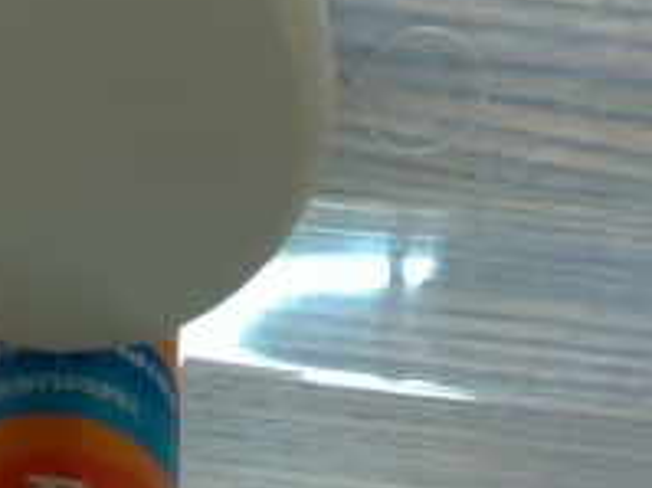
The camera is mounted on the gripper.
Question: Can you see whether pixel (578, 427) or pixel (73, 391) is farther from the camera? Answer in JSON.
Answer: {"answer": "pixel (578, 427)"}

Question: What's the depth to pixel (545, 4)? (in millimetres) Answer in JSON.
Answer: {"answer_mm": 174}

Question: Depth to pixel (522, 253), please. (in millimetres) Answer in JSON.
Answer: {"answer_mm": 192}

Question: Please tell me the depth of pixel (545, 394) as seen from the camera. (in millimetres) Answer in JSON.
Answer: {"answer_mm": 204}

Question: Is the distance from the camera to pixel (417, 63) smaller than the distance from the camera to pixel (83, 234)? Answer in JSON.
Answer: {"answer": false}

